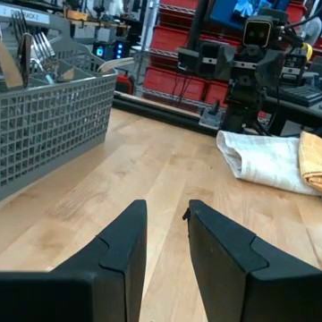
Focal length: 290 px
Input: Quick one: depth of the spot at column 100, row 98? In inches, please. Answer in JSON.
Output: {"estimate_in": 19}
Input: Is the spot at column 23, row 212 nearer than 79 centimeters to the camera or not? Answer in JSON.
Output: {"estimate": true}
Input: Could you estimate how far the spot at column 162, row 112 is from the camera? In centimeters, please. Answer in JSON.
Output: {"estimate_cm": 76}
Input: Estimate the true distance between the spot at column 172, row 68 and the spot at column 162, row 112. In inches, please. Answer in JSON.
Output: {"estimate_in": 79}
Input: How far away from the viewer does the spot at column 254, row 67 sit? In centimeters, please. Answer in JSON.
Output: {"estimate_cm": 54}
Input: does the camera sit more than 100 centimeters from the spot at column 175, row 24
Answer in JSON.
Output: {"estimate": true}
